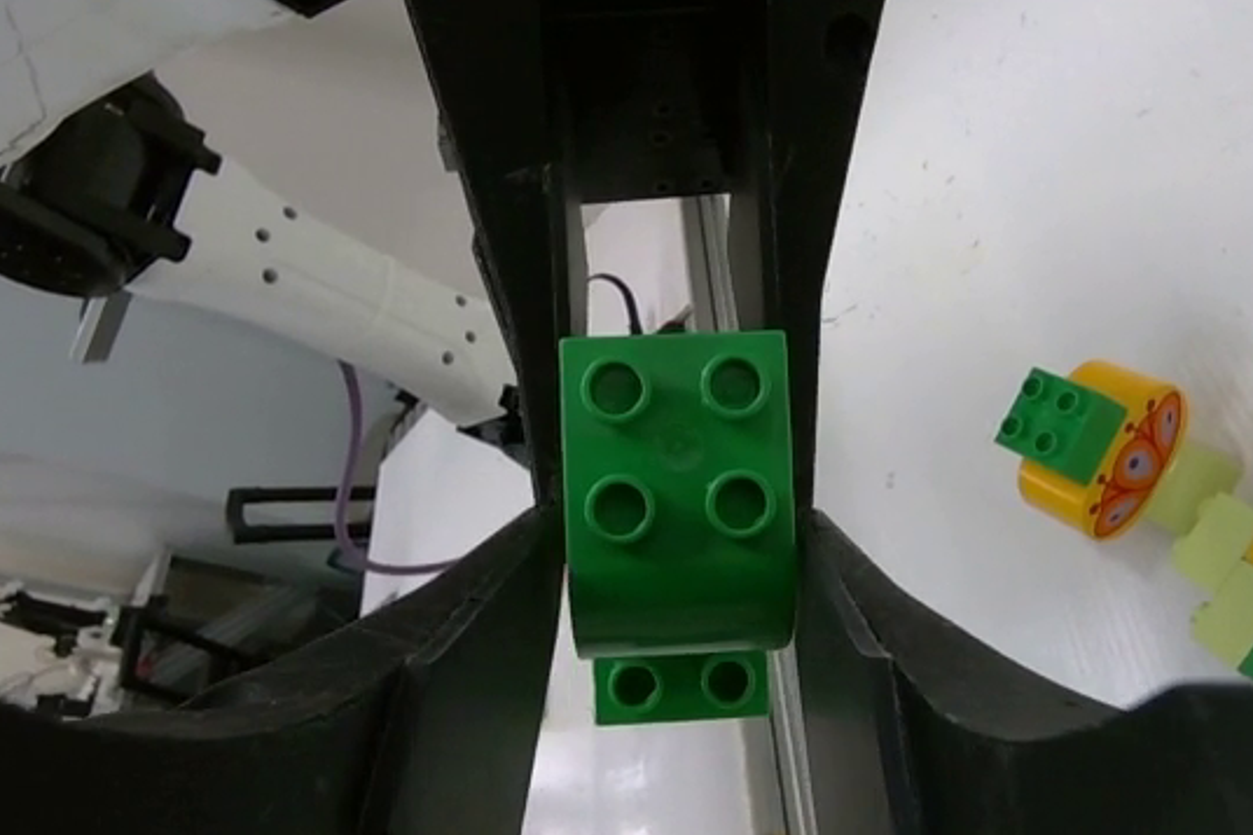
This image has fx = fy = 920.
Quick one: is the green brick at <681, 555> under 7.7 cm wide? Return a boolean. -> true
